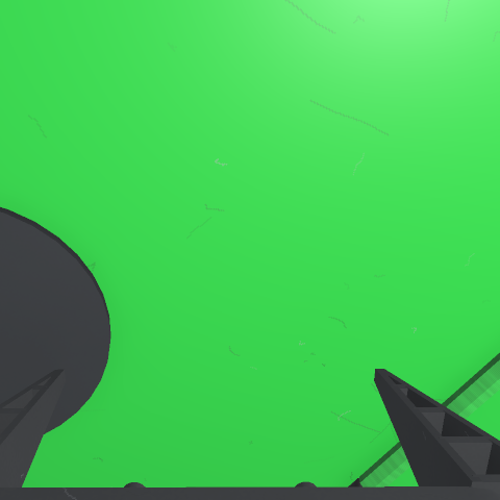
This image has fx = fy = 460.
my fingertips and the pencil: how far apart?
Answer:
approx 12 centimeters
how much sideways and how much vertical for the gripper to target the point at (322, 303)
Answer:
Just 4 centimeters right and 1 centimeter up.
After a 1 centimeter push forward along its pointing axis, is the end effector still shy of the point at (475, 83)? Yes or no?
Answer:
Yes.
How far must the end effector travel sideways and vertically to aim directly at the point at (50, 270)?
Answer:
The move is 6 centimeters left and 4 centimeters up.
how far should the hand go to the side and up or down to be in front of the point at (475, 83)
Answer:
You'd go 9 centimeters right and 10 centimeters up.
